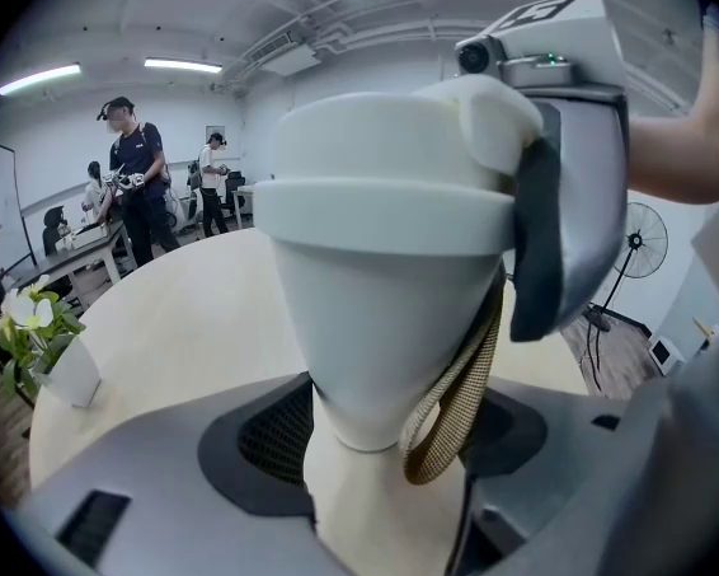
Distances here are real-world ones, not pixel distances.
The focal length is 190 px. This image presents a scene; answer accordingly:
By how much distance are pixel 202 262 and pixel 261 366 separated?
0.399 metres

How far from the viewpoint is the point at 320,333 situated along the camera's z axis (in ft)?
0.234

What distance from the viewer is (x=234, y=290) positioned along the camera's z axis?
1.064 ft

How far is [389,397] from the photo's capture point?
0.086m

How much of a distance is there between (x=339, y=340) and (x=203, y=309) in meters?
0.322

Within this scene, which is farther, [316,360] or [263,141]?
[263,141]

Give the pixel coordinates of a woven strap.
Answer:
[460, 392]

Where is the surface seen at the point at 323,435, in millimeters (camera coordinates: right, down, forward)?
(-32, 123, 138)

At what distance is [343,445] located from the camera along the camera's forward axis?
0.428 feet

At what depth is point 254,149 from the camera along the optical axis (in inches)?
132.93

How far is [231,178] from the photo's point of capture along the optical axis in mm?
3460

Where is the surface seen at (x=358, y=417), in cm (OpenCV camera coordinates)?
(-0.2, 7.9, 10.4)

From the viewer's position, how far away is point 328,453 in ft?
0.410

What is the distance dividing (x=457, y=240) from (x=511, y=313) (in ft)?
1.146

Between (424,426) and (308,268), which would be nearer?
(308,268)

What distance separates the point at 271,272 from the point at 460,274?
401 mm

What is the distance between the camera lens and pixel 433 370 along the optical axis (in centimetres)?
7.8

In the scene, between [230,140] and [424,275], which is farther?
[230,140]

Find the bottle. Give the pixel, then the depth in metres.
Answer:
(384,315), 0.056 metres
